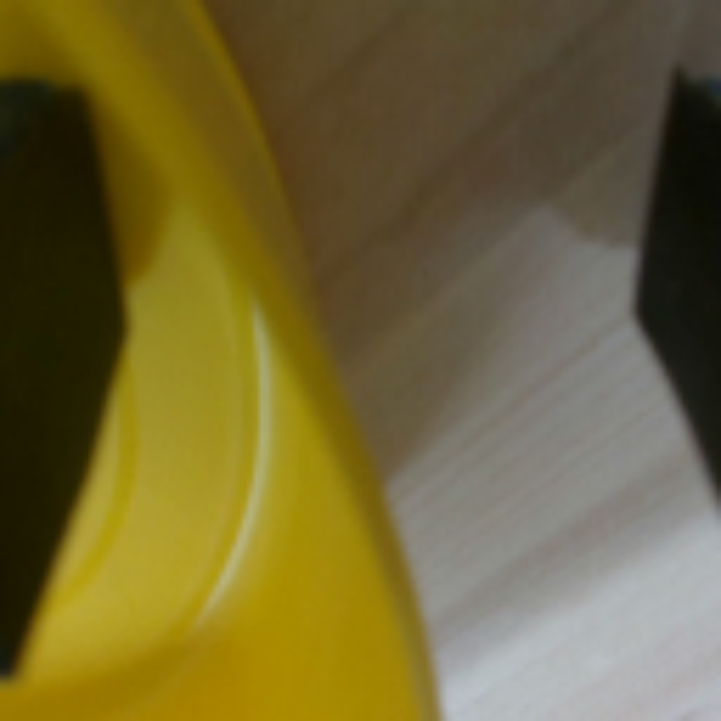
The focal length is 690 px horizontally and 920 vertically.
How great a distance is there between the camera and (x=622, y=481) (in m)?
0.093

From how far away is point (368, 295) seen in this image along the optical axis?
8.1cm

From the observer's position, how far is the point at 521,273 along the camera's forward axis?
0.080m

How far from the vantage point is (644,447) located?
0.298ft

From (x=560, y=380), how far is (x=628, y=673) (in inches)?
1.74

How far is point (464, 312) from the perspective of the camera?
0.082 metres

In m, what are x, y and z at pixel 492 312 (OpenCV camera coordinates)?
(0.016, -0.004, 0.082)

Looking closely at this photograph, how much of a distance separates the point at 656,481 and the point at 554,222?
33 millimetres

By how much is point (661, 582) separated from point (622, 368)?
0.030 m

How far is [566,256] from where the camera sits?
0.261 ft

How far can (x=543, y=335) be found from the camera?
84 millimetres

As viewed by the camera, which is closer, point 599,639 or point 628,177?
point 628,177

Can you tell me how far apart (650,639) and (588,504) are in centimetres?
2.4

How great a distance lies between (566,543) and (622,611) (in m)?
0.014

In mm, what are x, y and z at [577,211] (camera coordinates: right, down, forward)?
(24, -12, 77)

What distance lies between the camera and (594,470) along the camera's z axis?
0.092 m

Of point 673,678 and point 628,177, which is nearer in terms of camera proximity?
point 628,177

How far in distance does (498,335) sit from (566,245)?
0.43 inches

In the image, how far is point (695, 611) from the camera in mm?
103

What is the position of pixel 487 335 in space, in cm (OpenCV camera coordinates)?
(1.5, -0.2, 8.3)
